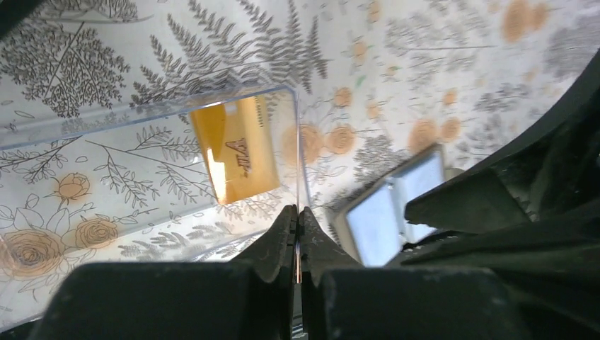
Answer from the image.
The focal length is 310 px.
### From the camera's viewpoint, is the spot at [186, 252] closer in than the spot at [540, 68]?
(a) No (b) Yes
b

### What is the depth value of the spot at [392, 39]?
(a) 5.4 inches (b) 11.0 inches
b

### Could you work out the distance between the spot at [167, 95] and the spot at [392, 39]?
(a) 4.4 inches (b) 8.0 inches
b

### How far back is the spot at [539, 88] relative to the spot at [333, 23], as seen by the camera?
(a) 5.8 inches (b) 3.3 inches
a

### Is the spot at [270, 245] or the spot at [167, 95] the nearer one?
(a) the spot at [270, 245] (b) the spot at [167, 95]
a

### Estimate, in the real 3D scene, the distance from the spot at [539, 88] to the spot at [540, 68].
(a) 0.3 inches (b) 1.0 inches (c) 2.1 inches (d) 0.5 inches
b

